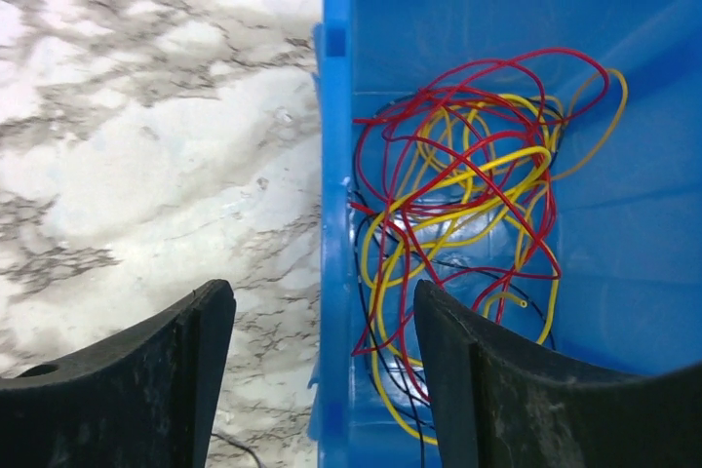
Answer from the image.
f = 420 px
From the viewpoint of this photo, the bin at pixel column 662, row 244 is 17 centimeters away.
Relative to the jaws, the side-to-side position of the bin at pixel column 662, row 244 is 14 centimeters right.
